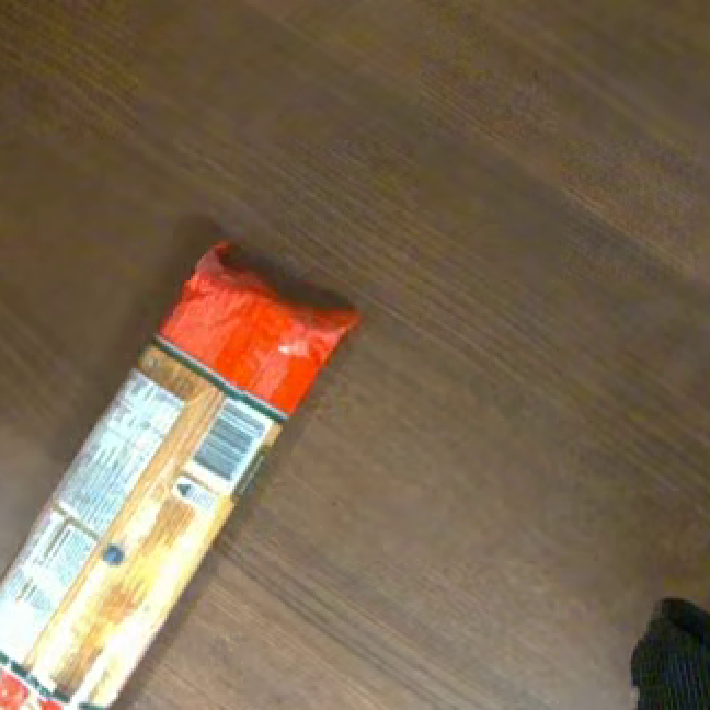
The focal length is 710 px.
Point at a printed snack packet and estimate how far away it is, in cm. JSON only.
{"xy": [158, 474], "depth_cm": 36.1}
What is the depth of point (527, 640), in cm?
37.2
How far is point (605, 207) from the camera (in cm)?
38.5
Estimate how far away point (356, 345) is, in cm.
39.0
